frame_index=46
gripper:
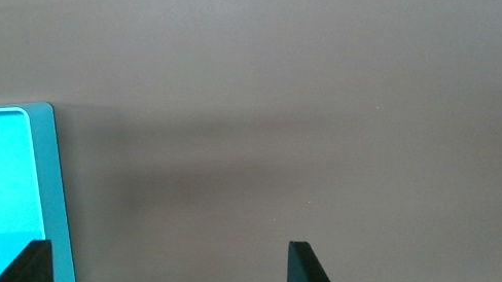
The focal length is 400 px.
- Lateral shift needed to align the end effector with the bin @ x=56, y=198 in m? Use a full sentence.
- Relative to the jaws, the side-to-side position of the bin @ x=56, y=198 is 0.189 metres to the left.
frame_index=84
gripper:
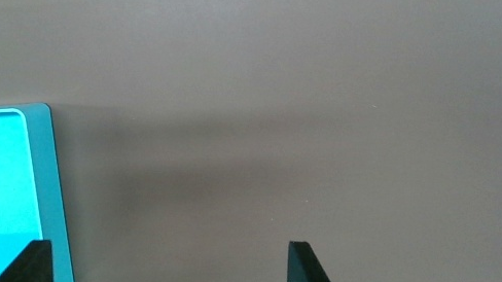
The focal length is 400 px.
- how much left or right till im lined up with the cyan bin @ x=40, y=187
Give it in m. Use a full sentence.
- The arm's lateral step to align the jaws with the cyan bin @ x=40, y=187 is 0.192 metres to the left.
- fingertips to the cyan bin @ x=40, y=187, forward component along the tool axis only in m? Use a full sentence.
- Looking down the gripper's axis, the fingertips are behind the cyan bin @ x=40, y=187 by 0.341 metres.
